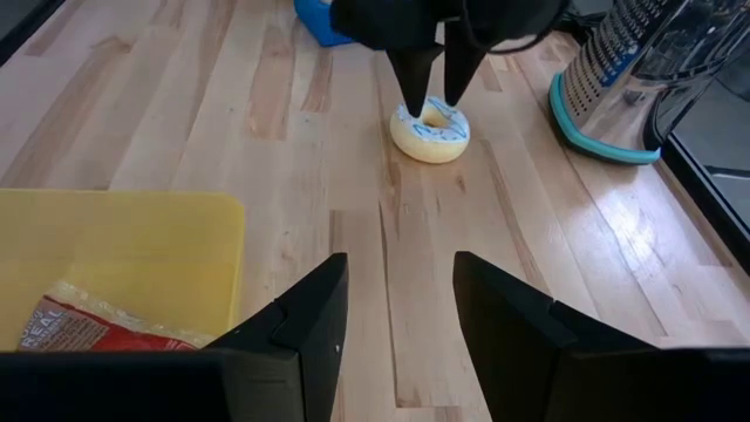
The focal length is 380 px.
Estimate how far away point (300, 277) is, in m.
0.286
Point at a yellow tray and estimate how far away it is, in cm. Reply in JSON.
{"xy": [144, 246], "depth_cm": 26.0}
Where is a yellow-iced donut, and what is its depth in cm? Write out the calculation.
Position in the image: (430, 136)
Endpoints: (395, 110), (463, 150)
Apparent span = √((463 - 395)² + (150 - 110)²) = 79 px
True span ≈ 7.8 cm
Depth = focal length · true span / apparent span = 380 · 7.8 / 79 = 37.5 cm
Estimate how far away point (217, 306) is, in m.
0.259
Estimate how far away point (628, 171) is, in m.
0.433
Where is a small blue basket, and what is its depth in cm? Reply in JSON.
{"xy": [321, 29], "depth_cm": 47.2}
